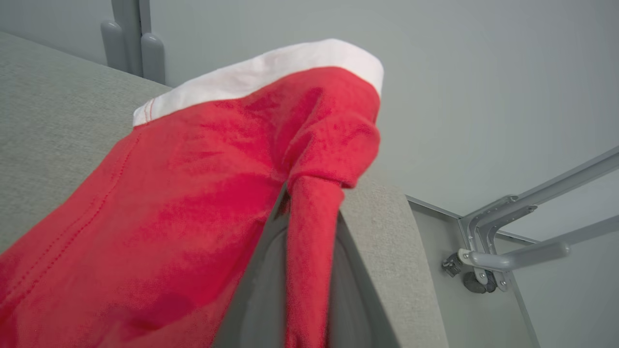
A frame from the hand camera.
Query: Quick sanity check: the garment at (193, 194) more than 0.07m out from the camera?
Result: yes
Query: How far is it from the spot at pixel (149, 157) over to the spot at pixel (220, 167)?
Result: 0.044m
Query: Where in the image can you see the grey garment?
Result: not in view
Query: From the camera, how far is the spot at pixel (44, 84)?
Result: 0.163m
